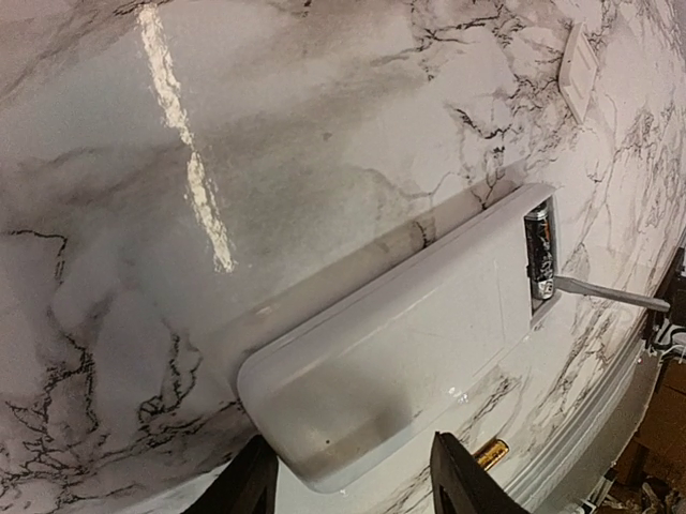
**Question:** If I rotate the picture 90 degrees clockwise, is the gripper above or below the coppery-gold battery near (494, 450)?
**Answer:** above

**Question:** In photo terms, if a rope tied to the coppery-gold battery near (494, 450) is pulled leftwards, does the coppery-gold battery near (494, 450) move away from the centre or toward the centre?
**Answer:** toward the centre

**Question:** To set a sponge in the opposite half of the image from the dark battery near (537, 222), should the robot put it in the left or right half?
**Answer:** left

